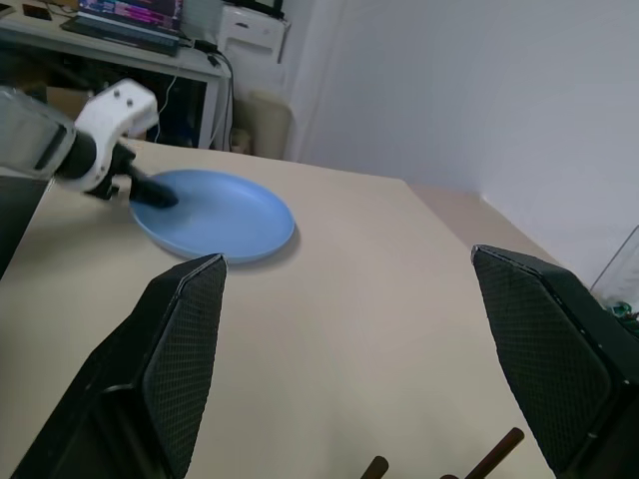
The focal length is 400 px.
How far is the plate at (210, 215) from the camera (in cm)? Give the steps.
True span ≈ 19.4 cm
Endpoints: (130, 207), (293, 225)
Span in pixels = √((293 − 130)² + (225 − 207)²) = 164 px
Depth = focal length × true span / span in pixels = 400 × 19.4 / 164 = 47.3 cm
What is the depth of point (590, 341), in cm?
6.2
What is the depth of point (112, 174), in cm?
41.0
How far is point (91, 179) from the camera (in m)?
0.380
